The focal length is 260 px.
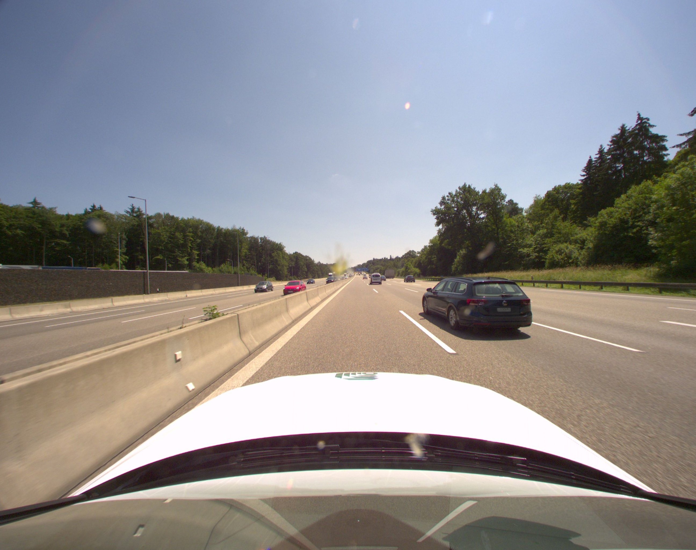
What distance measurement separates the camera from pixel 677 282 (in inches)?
733

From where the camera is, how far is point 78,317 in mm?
17083

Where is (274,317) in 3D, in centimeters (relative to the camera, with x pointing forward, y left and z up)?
(721, 217, -121)

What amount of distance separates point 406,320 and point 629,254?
38.5 metres

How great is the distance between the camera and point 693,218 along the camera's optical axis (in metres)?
19.6

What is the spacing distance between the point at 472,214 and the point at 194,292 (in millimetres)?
62680

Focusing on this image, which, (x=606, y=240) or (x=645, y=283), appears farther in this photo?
(x=606, y=240)

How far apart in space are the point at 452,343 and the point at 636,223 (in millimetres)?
40180

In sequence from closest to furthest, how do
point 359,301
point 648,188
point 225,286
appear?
point 359,301, point 648,188, point 225,286

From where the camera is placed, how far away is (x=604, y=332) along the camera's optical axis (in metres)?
6.46

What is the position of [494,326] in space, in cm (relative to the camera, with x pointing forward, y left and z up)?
(516, -280, -103)

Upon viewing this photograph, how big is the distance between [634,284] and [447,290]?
1986 centimetres

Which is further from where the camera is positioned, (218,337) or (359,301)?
(359,301)

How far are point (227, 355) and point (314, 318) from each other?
4.85 metres

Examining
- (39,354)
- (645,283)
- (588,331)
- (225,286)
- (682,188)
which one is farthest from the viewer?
(225,286)

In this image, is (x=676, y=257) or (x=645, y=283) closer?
(x=645, y=283)

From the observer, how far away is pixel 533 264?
163 ft

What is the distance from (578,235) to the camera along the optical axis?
40903 mm

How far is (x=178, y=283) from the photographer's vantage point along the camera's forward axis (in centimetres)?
3913

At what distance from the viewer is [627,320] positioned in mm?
7943

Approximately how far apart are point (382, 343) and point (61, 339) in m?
11.8

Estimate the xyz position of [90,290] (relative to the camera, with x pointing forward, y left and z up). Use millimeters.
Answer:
(26165, 26349, -1645)

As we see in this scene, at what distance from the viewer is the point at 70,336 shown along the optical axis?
9756 mm
